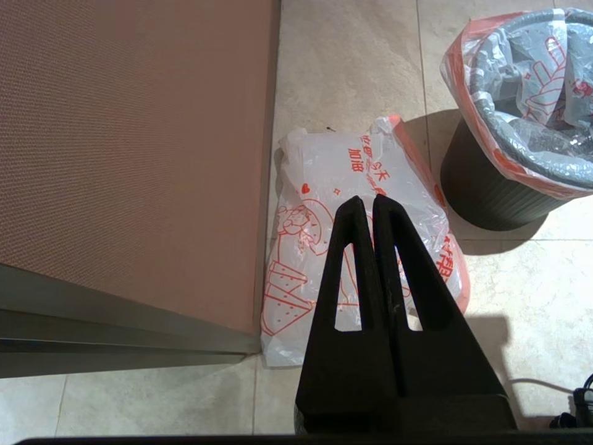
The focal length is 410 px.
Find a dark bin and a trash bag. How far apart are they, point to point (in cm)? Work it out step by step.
Dark bin: at (498, 204), depth: about 61.7 cm
Trash bag: at (562, 84), depth: about 56.9 cm
Offset in the image plane: about 18.3 cm
Depth offset = 61.7 - 56.9 = 4.8 cm
Total distance = sqrt(offset in the image plane^2 + depth offset^2) = sqrt(18.3^2 + 4.8^2) = 18.9 cm
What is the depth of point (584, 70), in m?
0.56
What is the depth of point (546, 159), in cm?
47.2
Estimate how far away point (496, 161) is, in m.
0.49
